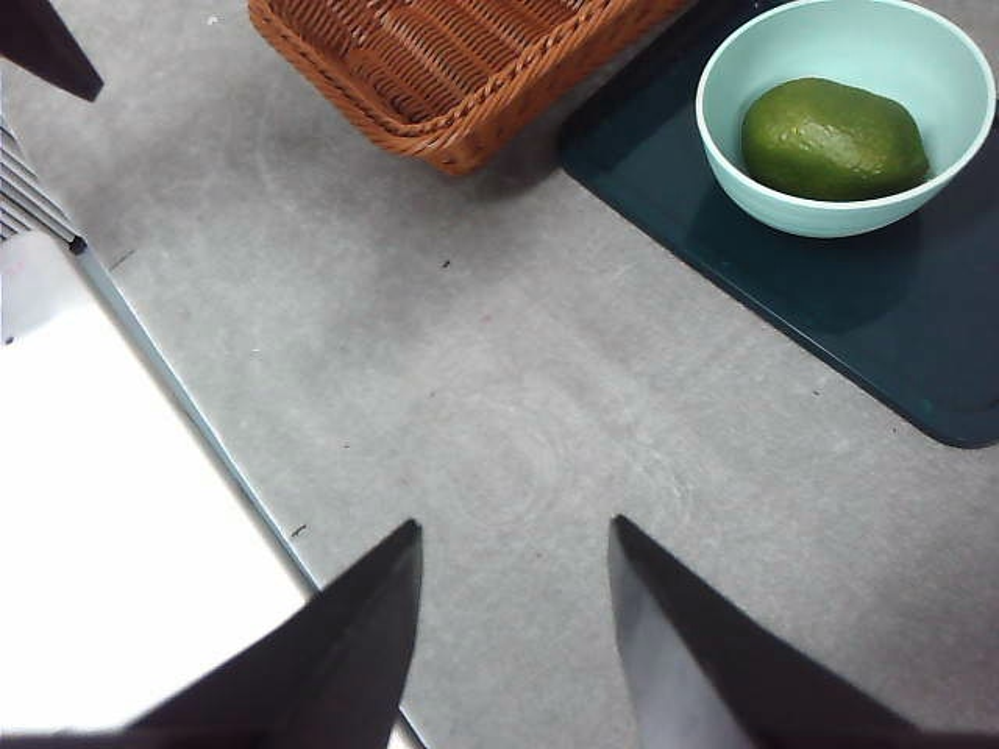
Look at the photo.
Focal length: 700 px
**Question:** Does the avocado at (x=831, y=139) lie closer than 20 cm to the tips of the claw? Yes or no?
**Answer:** no

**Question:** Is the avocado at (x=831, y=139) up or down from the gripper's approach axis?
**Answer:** up

